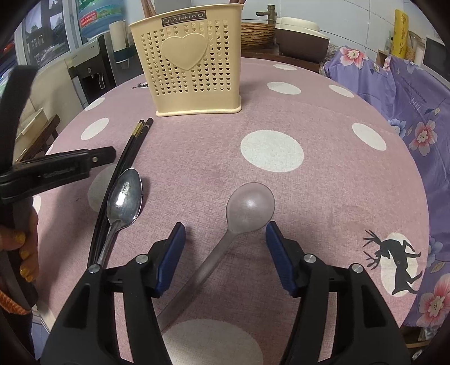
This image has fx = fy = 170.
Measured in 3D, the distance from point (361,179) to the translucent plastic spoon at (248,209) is 14 centimetres.
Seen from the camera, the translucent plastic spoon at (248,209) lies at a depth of 13 centimetres.
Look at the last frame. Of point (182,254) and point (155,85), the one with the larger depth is point (155,85).
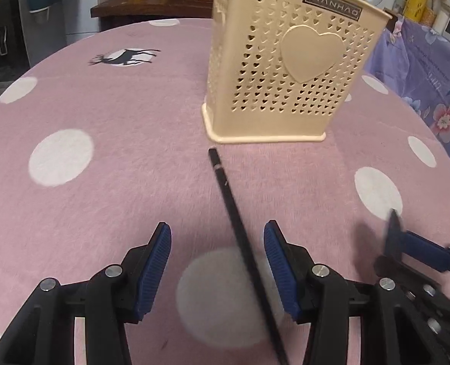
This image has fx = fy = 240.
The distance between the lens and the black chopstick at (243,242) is 16 centimetres.
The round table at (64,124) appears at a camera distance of 20 centimetres.
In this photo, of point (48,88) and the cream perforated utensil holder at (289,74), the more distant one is point (48,88).
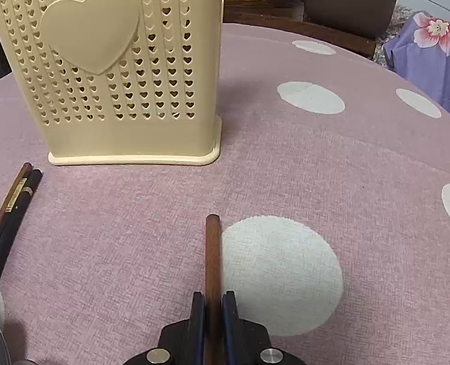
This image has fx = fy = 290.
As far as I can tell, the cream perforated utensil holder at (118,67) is 14 centimetres from the camera.
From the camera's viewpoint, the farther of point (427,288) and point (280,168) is point (280,168).
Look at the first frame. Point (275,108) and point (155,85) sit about 18 centimetres from each other.
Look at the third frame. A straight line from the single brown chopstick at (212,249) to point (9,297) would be 12 centimetres long.
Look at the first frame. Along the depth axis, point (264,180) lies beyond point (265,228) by 3 centimetres.
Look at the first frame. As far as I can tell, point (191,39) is 15 centimetres from the camera.
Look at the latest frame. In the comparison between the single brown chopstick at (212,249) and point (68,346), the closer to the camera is point (68,346).
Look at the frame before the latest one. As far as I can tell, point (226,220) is 17 centimetres from the camera.
